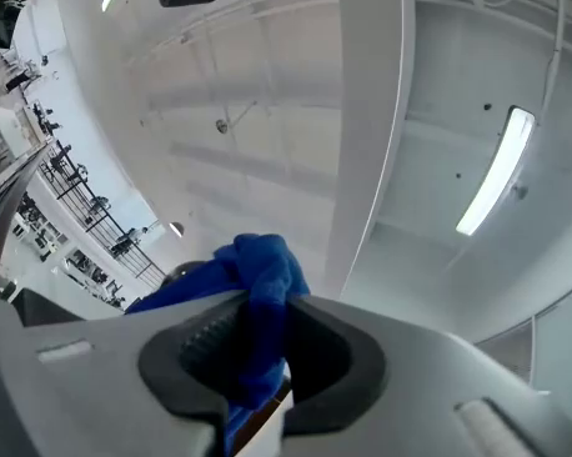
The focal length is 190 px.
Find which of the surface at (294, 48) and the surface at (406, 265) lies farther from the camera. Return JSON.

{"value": "surface at (406, 265)"}

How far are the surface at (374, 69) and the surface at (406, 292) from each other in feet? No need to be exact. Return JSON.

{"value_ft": 10}

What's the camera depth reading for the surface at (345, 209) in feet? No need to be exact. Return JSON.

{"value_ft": 3}

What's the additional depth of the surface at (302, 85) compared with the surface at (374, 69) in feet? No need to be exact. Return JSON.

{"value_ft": 5}

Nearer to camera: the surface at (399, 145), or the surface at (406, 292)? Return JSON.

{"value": "surface at (399, 145)"}

